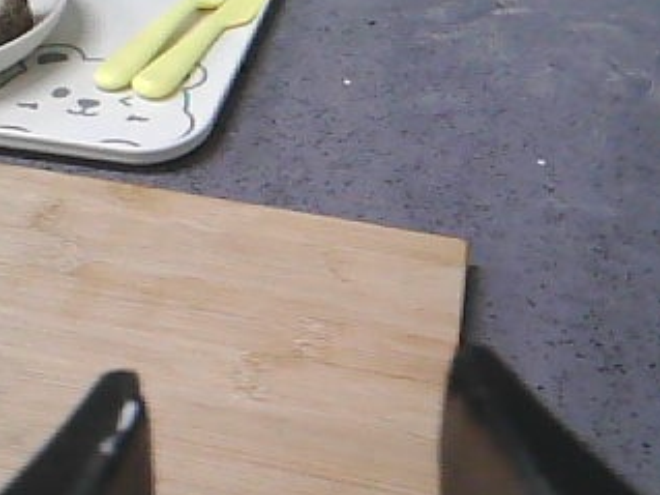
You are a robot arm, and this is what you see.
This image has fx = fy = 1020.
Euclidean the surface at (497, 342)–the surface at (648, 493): 78 millimetres.
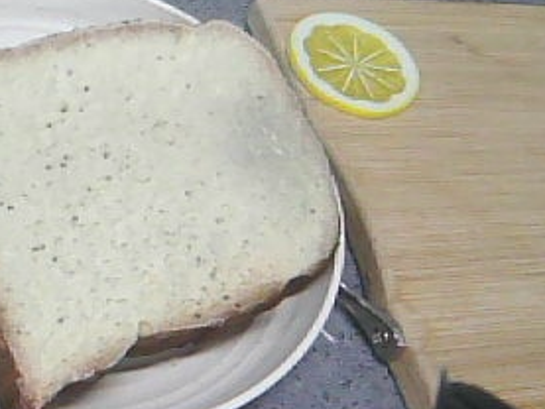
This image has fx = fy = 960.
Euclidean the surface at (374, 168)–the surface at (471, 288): 60 millimetres.
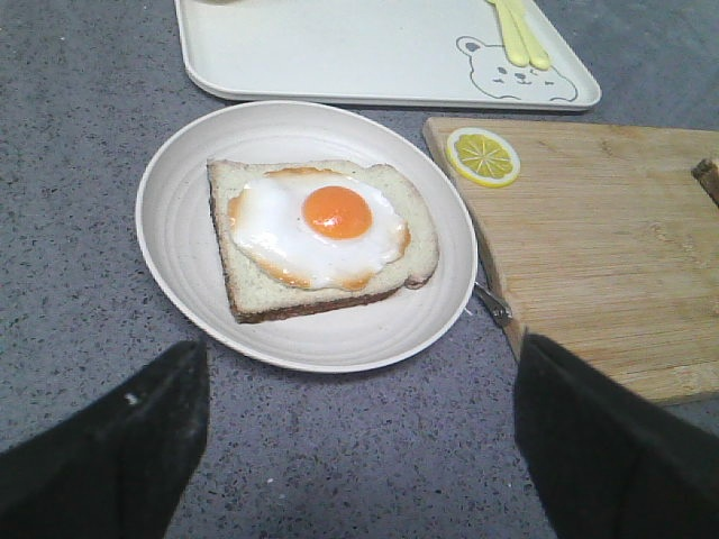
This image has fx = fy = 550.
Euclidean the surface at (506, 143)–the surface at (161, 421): 395 millimetres.
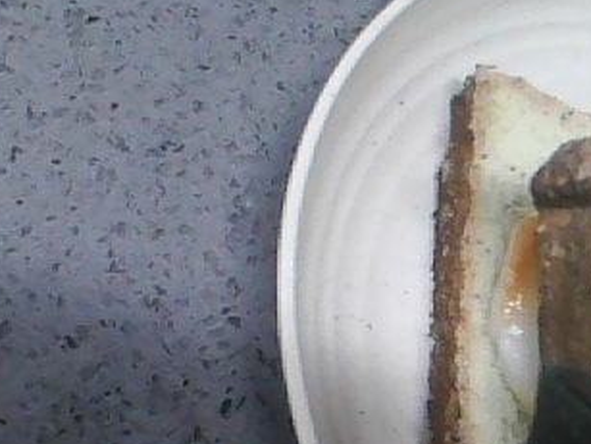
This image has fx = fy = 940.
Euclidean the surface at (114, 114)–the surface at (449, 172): 75 millimetres.
